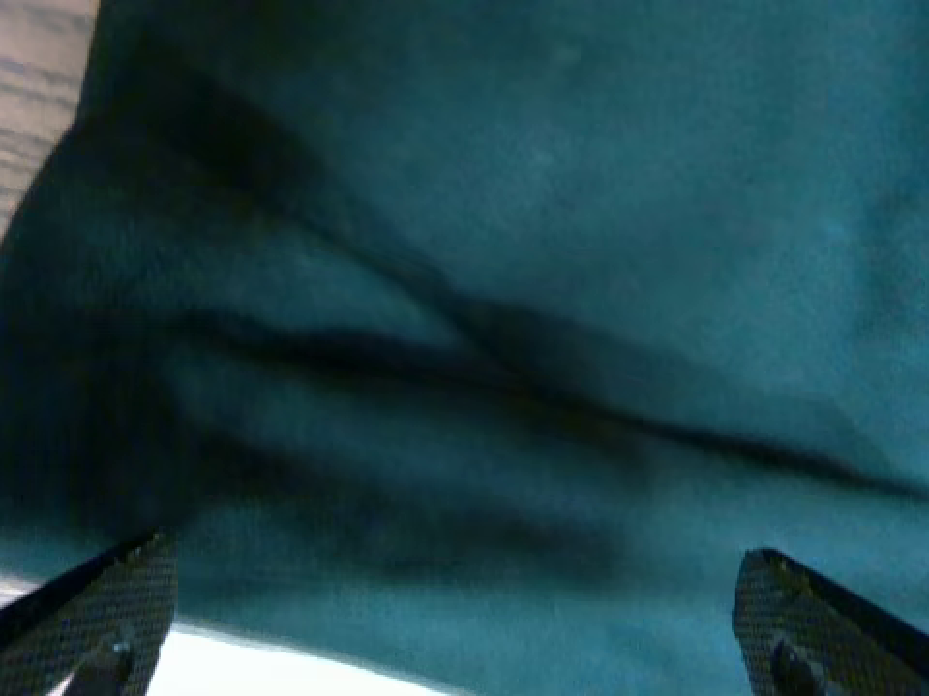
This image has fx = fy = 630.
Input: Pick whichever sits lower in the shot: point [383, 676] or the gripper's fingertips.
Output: point [383, 676]
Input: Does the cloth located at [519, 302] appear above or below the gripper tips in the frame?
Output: above
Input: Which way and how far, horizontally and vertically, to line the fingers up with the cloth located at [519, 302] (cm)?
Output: 1.3 cm right, 2.5 cm up
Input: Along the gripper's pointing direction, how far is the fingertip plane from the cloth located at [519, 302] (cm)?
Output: ~4.6 cm
